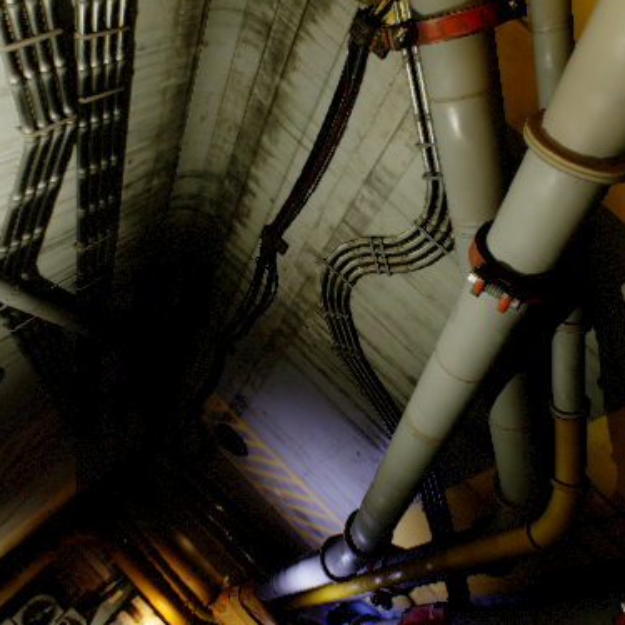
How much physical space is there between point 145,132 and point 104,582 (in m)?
14.3

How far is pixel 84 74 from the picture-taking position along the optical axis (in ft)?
13.6

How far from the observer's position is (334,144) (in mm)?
5185

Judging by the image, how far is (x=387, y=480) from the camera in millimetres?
5763

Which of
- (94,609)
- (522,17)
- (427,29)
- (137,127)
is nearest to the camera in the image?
(427,29)

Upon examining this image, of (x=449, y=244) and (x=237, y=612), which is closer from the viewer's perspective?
(x=449, y=244)

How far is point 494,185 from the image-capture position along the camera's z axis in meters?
3.60

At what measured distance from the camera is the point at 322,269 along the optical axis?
6.44 m

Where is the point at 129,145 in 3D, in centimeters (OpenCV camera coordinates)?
(-182, -171, 545)

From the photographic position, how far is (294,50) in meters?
4.84

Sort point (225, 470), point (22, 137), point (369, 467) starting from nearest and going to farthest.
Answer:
point (22, 137)
point (369, 467)
point (225, 470)

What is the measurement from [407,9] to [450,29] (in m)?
1.01

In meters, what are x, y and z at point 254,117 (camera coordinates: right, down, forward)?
(-0.62, -2.15, 5.70)

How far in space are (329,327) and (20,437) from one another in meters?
5.89

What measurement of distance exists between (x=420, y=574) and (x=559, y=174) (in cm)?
567

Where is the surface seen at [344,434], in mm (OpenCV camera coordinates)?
(533, 1800, 8388)

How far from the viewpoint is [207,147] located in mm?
6327

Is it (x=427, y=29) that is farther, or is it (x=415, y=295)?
(x=415, y=295)

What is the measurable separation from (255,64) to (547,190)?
11.8 ft

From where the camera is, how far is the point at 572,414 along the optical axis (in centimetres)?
425

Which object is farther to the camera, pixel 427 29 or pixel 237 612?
pixel 237 612

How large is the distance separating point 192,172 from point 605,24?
5.33 meters

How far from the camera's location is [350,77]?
452 cm
